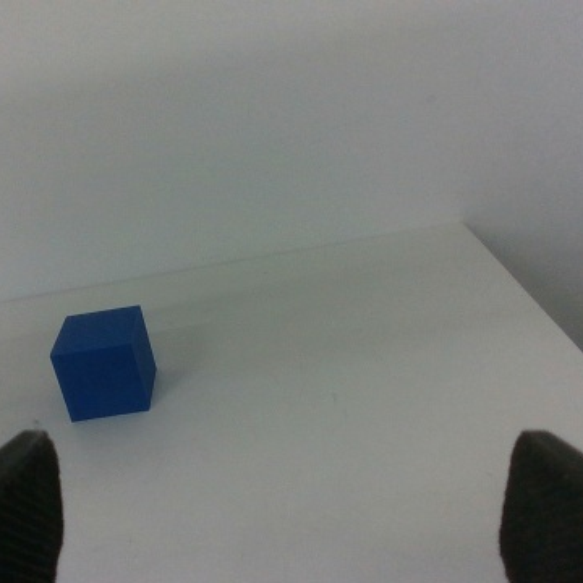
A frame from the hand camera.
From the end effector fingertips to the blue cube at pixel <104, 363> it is 0.341 m.
